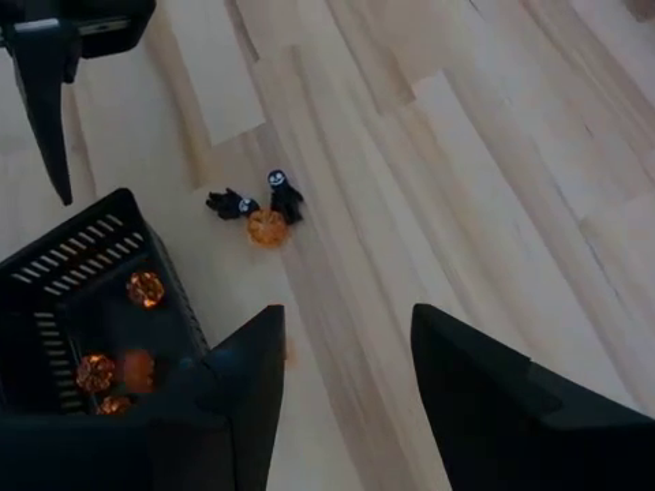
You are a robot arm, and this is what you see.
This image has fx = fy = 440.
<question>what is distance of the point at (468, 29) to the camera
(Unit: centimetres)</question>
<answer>around 30.3 centimetres</answer>
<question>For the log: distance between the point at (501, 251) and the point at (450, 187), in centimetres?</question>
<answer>around 4.8 centimetres</answer>
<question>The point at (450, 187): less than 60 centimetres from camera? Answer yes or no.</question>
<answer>yes</answer>
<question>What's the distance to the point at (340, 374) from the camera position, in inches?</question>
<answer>around 9.9 inches</answer>
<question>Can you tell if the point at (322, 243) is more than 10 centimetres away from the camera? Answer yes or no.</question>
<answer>yes</answer>
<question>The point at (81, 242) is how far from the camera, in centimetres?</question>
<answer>around 25.7 centimetres</answer>
